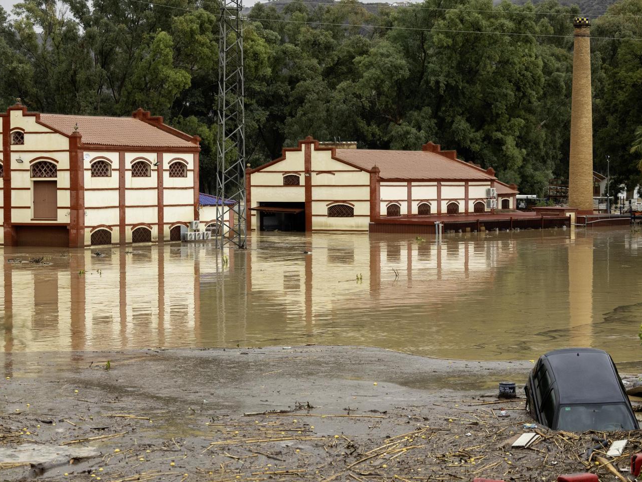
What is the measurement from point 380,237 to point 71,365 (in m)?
41.6

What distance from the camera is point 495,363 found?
57.4 ft

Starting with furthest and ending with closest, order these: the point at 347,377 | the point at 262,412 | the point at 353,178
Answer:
1. the point at 353,178
2. the point at 347,377
3. the point at 262,412

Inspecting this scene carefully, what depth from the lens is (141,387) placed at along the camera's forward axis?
594 inches

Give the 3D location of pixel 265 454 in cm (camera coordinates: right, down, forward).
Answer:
(-62, 239, 1104)

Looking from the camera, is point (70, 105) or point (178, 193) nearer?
point (178, 193)

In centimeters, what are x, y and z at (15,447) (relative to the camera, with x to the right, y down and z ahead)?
(-345, 233, 1116)

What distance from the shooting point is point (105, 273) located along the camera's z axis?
119 feet

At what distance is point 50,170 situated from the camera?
1950 inches

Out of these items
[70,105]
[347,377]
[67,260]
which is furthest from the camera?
[70,105]

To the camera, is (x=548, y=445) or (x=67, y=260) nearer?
(x=548, y=445)

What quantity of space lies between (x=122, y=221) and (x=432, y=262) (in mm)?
18300

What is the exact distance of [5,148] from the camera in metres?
50.2

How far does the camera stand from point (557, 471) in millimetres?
10157

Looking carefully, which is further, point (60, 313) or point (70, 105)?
point (70, 105)

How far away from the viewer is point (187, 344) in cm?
2024

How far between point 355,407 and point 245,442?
8.19 feet

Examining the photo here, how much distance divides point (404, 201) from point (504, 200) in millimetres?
14219

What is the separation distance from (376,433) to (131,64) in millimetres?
71218

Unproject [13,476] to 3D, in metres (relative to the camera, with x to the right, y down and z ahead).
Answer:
(-3.15, 2.41, 10.11)

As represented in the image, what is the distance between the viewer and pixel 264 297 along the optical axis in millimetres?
28557

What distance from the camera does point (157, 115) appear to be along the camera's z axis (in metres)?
78.1

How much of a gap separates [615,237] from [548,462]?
1992 inches
